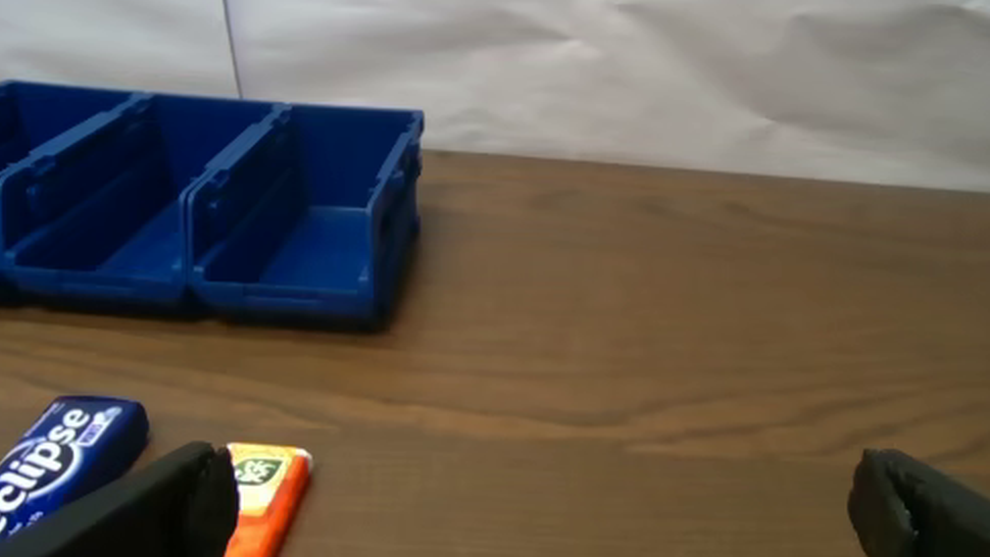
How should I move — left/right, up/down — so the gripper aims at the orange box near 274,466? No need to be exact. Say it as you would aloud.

left twelve centimetres, then down fourteen centimetres

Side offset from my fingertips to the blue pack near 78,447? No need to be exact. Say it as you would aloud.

left nineteen centimetres

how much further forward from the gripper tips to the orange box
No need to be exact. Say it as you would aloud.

thirteen centimetres

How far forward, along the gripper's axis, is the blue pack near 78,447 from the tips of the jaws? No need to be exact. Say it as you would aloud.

twelve centimetres

